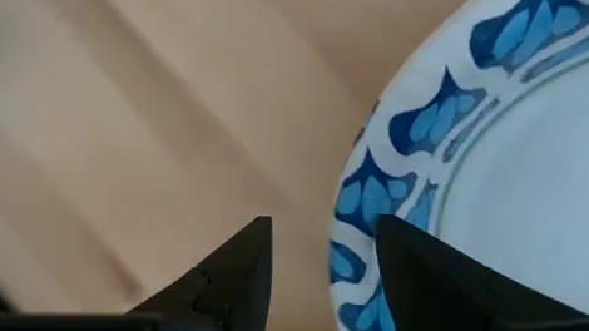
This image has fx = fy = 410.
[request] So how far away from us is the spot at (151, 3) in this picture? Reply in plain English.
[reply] The distance between the lens and the spot at (151, 3) is 15.2 cm.
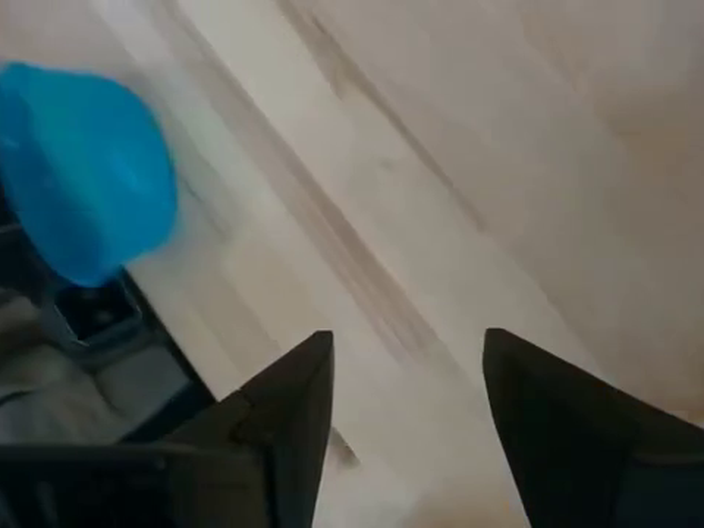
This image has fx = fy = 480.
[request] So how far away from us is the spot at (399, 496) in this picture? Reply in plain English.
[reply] The distance between the lens and the spot at (399, 496) is 23.0 cm.
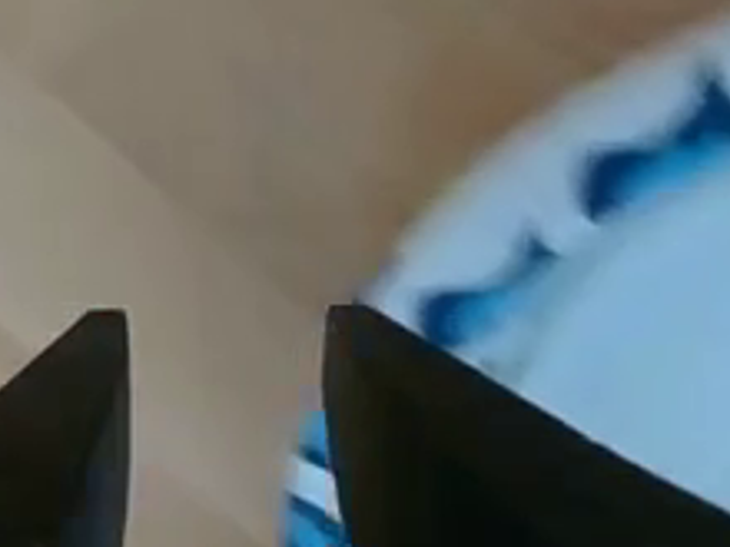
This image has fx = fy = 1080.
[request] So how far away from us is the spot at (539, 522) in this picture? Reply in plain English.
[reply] The distance between the lens and the spot at (539, 522) is 6.9 cm.
